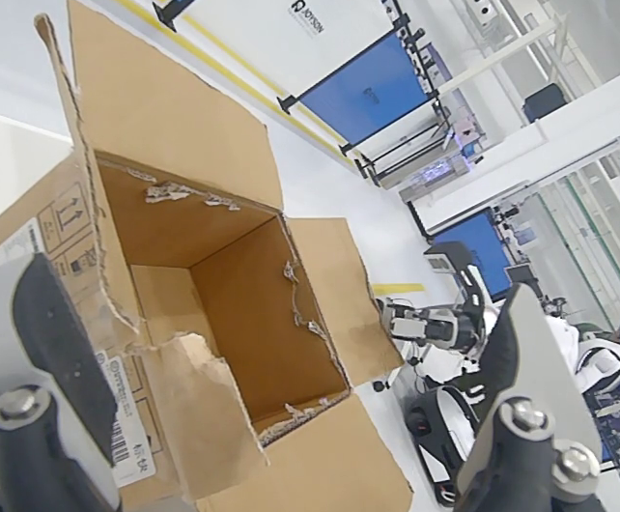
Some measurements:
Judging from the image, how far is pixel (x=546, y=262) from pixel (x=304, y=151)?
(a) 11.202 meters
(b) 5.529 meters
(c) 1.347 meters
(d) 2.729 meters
(b) 5.529 meters

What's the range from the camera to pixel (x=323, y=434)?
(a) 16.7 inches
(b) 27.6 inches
(a) 16.7 inches

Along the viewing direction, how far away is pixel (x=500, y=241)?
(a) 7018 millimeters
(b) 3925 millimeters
(a) 7018 millimeters

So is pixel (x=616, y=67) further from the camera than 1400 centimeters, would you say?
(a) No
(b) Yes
(a) No

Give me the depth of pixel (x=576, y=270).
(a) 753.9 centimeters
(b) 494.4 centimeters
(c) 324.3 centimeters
(a) 753.9 centimeters

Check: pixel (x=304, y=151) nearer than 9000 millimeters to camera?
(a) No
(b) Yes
(b) Yes

